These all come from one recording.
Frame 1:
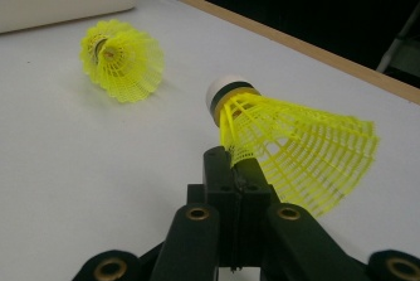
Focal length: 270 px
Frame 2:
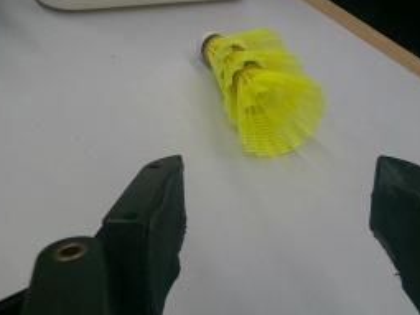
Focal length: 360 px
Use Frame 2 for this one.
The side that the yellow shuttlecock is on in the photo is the right.
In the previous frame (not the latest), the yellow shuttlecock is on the left.
